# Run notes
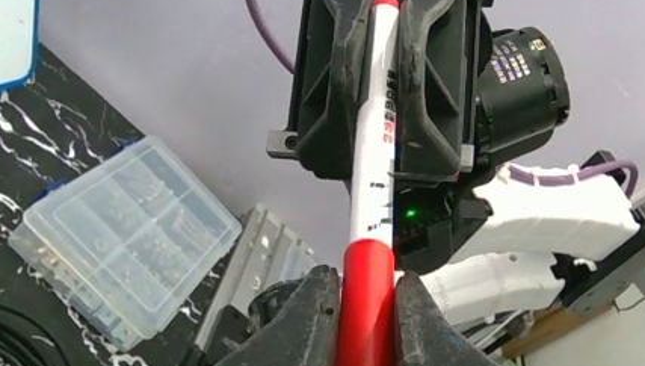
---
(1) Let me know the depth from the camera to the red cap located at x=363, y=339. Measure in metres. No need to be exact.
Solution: 0.12m
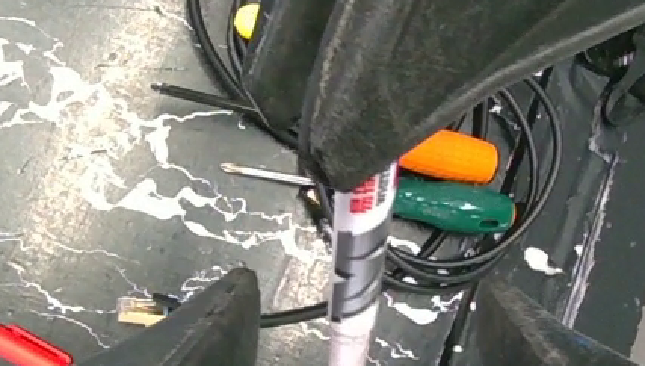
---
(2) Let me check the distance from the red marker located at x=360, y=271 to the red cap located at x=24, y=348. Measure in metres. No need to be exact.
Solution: 0.25m
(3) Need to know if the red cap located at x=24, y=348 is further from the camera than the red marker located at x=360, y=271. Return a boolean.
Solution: true
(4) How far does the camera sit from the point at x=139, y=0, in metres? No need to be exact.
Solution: 0.35m
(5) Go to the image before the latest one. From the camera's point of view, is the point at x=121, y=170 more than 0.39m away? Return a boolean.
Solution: true
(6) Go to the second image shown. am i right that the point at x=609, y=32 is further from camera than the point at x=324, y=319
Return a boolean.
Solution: false
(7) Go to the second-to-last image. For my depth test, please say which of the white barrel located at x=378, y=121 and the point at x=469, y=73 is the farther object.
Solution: the point at x=469, y=73
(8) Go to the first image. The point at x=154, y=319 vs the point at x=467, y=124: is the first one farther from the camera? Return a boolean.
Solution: true
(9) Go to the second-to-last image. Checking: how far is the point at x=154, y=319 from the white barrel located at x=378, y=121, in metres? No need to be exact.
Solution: 0.41m
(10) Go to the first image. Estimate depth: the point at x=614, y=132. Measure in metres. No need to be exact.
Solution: 0.68m
